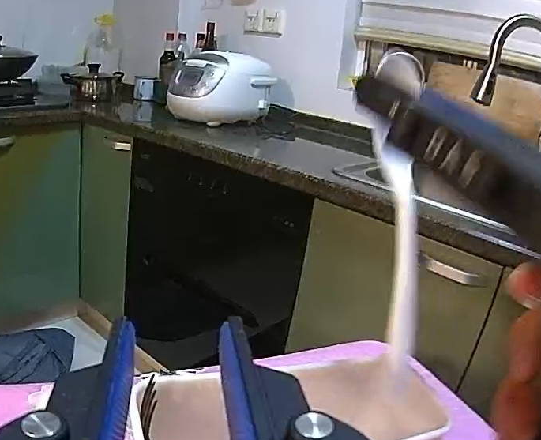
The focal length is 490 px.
> The spot at pixel (509,67) — depth?
1.23m
> How far is the spot at pixel (18,140) from where the picture was taken?
1.30m
> Compare the depth of the spot at pixel (307,31) and the spot at pixel (272,313). Which is farther?
the spot at pixel (307,31)
